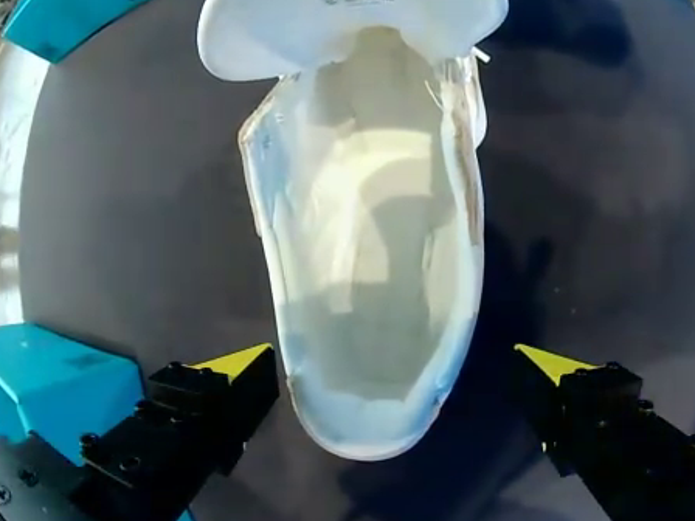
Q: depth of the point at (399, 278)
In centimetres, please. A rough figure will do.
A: Around 20 cm.
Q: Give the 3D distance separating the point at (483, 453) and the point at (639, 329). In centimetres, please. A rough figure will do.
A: It comes to 15 cm.
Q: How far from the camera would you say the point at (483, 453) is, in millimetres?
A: I'd say 200 mm.
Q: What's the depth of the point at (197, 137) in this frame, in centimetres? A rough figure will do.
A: The point at (197, 137) sits about 23 cm away.
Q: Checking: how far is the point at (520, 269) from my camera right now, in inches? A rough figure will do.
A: That's 8 in.
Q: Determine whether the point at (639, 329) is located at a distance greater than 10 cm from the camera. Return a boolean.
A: true
